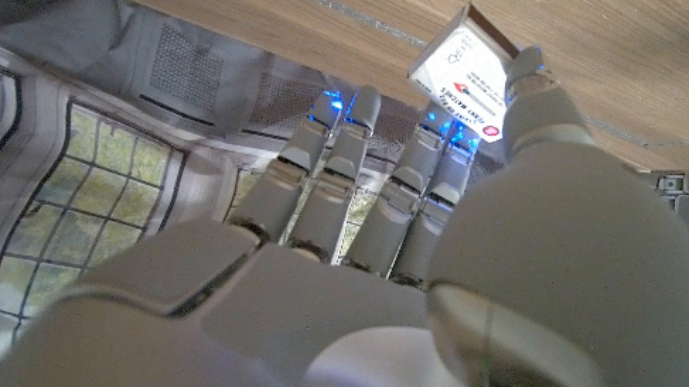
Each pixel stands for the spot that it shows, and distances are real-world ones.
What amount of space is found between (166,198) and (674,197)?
72.1 centimetres

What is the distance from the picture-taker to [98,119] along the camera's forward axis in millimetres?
551

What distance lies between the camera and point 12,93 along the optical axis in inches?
21.10

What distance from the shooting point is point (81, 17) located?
572 millimetres

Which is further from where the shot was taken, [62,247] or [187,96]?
[187,96]

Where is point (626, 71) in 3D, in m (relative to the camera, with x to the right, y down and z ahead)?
(0.366, -0.147, 0.364)

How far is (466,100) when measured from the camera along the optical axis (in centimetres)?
13.0

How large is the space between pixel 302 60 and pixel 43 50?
38.6 centimetres

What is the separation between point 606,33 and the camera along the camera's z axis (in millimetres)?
313

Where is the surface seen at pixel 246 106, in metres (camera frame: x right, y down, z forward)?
(-0.184, -0.156, 0.637)

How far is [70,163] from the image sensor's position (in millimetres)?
562

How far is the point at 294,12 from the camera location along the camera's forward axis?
1.512 feet

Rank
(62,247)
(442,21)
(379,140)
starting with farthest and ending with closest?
(379,140) > (62,247) > (442,21)

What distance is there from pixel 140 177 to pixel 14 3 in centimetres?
30.4

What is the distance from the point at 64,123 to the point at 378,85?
0.529m

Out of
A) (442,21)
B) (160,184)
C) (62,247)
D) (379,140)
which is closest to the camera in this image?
(442,21)

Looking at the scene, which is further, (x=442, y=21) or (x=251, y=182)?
(x=251, y=182)

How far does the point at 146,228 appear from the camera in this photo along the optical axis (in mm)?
567

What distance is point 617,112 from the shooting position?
1.571 ft

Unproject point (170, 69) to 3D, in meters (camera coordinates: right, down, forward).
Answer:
(-0.308, -0.207, 0.612)

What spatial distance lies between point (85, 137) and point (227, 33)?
278 millimetres

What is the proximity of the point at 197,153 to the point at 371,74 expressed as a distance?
0.353 metres
